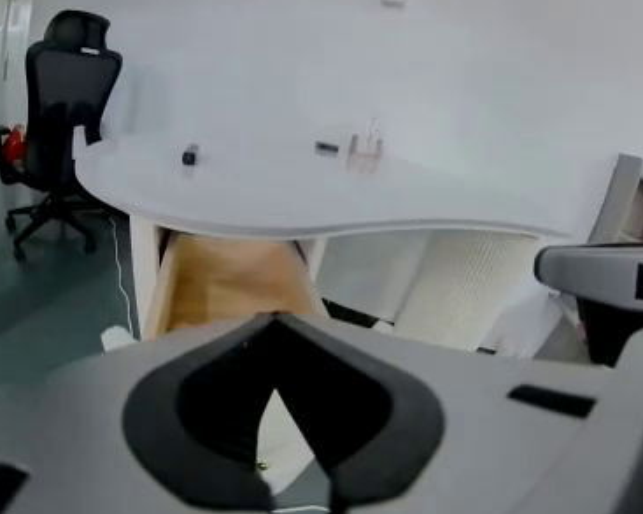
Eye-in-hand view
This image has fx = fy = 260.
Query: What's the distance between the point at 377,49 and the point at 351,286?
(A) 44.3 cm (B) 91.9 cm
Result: (B)
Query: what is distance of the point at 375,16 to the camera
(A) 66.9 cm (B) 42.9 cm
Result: (A)
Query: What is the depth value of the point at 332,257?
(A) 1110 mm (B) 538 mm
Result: (A)
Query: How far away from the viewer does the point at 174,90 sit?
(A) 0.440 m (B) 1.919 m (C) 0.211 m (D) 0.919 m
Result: (D)
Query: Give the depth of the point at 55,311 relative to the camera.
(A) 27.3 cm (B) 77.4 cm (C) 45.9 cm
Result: (B)
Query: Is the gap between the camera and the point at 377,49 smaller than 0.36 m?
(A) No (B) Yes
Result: (A)
